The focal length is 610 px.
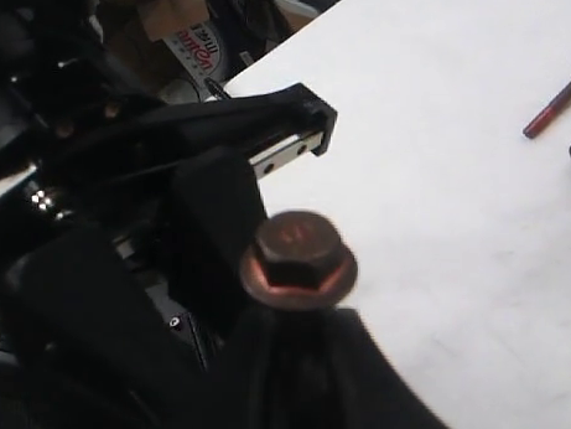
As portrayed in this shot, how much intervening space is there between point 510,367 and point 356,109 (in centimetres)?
28.5

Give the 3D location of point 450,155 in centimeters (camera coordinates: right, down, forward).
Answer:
(13.1, -4.7, 47.7)

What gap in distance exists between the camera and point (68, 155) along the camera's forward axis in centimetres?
14.3

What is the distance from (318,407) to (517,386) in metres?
0.29

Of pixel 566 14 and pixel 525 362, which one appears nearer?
pixel 525 362

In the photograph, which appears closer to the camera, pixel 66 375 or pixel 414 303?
pixel 66 375

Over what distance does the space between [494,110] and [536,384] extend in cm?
22.1

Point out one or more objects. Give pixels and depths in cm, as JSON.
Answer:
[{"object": "spare bolt", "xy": [561, 101], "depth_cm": 44.7}]

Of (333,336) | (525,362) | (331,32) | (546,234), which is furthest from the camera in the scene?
(331,32)

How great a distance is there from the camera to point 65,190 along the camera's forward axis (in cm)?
14.8

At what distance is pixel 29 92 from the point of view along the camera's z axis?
0.505 ft

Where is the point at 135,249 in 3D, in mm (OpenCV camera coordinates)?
(-41, 10, 168)

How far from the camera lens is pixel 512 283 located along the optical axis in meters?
0.39

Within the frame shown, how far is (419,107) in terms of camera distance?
1.726 feet

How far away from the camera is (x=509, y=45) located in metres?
0.51

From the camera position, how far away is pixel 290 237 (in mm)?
104

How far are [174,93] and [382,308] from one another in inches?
77.33

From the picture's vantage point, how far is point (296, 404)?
0.355ft
